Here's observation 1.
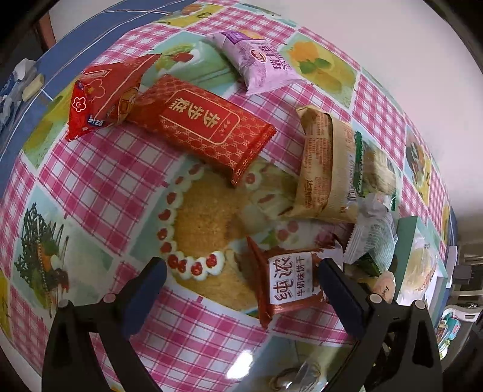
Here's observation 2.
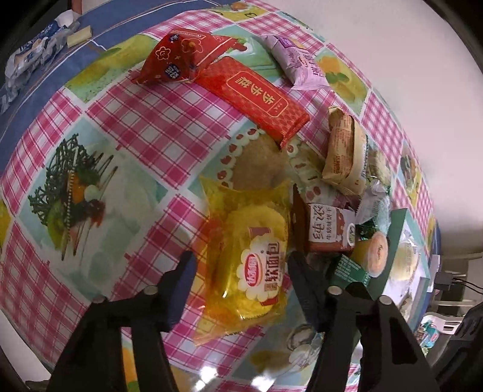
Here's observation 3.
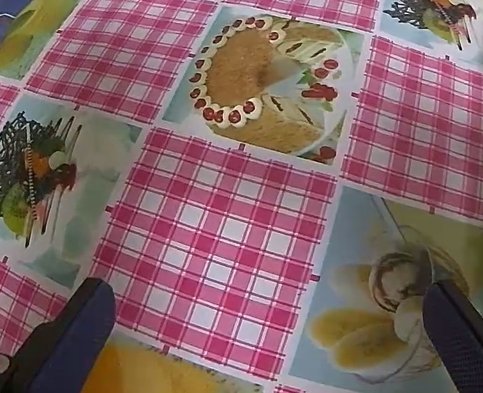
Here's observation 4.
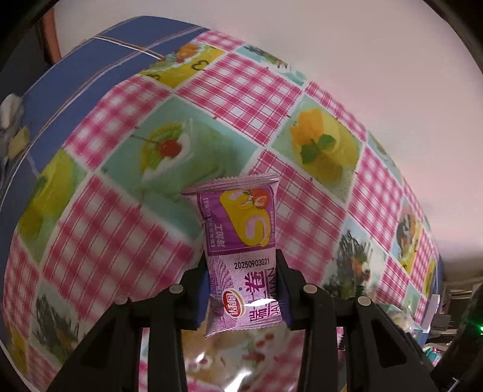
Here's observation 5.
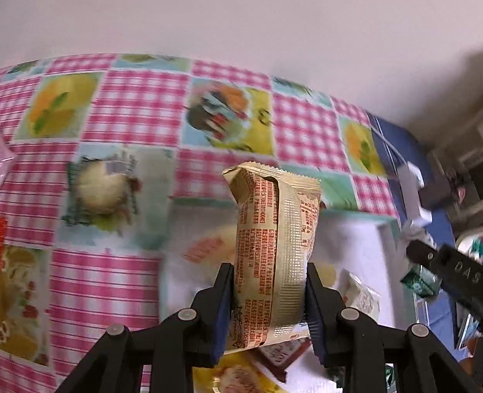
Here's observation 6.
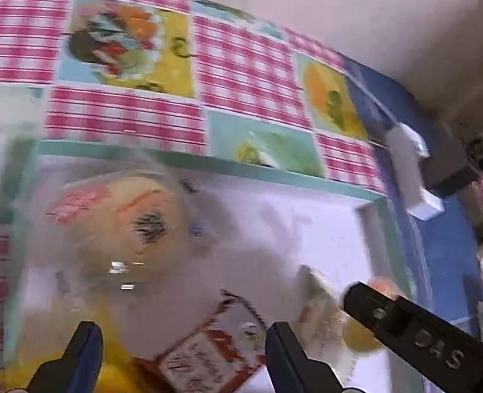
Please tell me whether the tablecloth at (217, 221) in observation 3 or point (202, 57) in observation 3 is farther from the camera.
point (202, 57) in observation 3
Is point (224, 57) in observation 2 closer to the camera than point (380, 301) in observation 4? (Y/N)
Y
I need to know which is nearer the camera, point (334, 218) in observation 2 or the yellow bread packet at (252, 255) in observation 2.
yellow bread packet at (252, 255) in observation 2
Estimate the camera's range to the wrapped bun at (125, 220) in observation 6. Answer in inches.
6.4
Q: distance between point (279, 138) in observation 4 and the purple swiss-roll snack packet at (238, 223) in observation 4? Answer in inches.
5.4
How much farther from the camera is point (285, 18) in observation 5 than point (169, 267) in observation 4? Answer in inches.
5.1
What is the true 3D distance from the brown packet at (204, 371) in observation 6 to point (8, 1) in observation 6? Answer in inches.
13.5
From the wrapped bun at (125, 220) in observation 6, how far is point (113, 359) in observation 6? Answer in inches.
2.6
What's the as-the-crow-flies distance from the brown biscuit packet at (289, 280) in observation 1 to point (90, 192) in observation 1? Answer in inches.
6.0
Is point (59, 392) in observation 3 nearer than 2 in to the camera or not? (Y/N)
N
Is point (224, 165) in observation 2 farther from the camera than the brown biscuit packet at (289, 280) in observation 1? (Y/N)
Y
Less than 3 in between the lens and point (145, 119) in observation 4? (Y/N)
N
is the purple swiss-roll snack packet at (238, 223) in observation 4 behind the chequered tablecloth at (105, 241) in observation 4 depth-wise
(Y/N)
N
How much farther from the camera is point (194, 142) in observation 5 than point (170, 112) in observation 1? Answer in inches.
5.9
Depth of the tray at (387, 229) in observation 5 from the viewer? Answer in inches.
11.3
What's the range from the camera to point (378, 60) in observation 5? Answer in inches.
12.6
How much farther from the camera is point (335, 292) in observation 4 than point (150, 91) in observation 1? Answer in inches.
1.9
